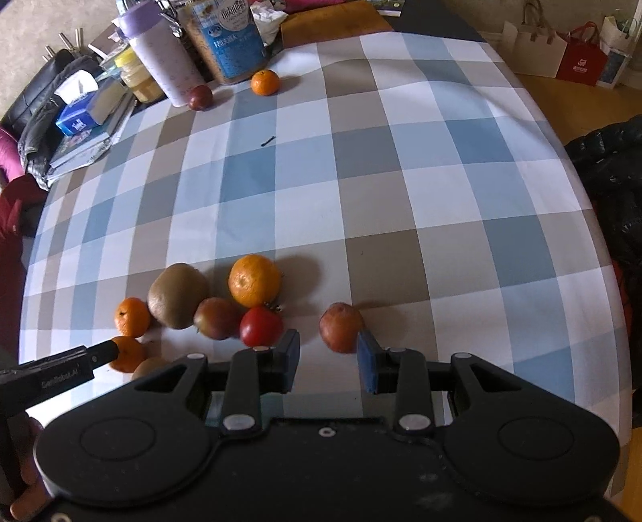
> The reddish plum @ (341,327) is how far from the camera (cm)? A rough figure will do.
21 centimetres or so.
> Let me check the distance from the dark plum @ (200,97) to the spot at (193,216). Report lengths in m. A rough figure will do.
Around 0.19 metres, point to point.
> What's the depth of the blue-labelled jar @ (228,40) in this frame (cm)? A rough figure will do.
Roughly 31 centimetres from the viewpoint.
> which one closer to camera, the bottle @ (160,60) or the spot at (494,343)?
The spot at (494,343), I think.
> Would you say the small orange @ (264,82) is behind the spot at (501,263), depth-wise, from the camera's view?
yes
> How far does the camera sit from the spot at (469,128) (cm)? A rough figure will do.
The camera is 29 centimetres from the spot at (469,128).
